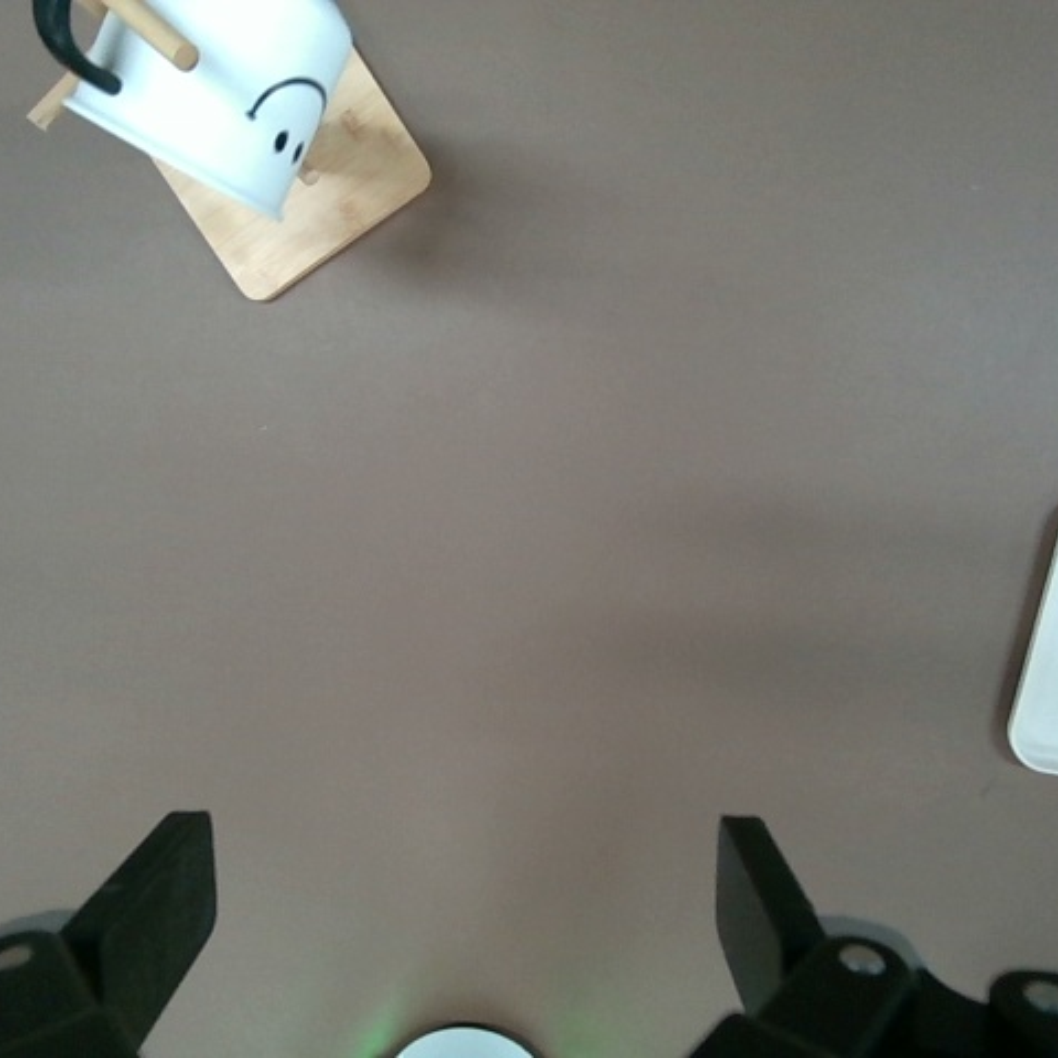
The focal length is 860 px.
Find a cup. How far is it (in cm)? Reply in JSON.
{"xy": [232, 120], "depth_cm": 33.1}
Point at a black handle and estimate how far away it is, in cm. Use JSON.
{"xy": [84, 67], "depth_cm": 30.2}
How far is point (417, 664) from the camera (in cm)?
66.6
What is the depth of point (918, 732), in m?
0.66
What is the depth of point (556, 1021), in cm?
71.7
